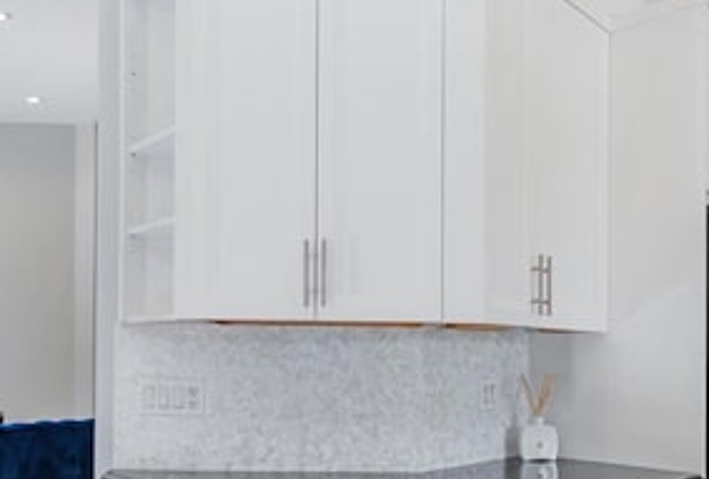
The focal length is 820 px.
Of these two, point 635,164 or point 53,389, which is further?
point 53,389

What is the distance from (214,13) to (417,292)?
2.95 feet

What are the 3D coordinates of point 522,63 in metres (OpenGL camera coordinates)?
(0.48, 0.49, -2.41)

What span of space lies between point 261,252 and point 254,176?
20 centimetres

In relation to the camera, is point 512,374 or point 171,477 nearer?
point 171,477

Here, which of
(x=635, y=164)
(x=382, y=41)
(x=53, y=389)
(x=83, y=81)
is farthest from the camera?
(x=53, y=389)

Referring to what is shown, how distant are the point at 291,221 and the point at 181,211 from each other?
0.29 metres

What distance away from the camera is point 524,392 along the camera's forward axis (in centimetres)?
286

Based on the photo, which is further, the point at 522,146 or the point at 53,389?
the point at 53,389

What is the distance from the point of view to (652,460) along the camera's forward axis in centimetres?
251

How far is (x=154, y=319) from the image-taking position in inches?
94.0

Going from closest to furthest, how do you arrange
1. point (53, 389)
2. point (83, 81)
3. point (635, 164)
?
point (635, 164)
point (83, 81)
point (53, 389)

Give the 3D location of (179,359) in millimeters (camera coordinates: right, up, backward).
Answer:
(-534, -374, -2520)

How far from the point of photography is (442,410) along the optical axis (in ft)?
8.49

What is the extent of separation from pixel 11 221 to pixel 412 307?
7522 mm

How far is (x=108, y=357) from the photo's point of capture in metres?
2.60

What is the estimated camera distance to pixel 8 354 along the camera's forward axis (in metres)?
8.56

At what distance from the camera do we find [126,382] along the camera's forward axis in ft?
8.29

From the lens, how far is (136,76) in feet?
8.65

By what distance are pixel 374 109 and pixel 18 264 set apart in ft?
24.2

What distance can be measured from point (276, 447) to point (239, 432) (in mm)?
123

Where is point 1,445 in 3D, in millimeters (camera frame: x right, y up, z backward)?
(-2294, -1348, -5338)

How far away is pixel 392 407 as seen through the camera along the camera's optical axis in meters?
2.52
